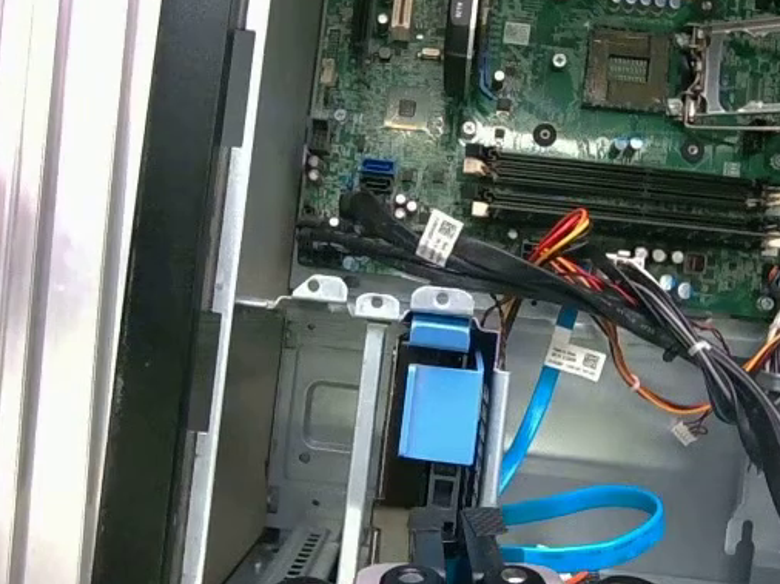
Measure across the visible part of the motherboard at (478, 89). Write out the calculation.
Physical size ≈ 22.8 cm
Edge pixels: (316, 72), (776, 121)
Size in pixels = √((776 − 316)² + (121 − 72)²) = 463 px
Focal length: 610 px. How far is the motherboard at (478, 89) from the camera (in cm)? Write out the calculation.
Depth = focal length × physical size / size in pixels = 610 × 22.8 / 463 = 30.0 cm
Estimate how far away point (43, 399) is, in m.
0.34
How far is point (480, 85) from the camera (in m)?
0.30
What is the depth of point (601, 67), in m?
0.31
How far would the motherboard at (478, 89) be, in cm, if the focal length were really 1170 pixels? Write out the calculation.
Depth = focal length × physical size / size in pixels = 1170 × 22.8 / 463 = 57.6 cm
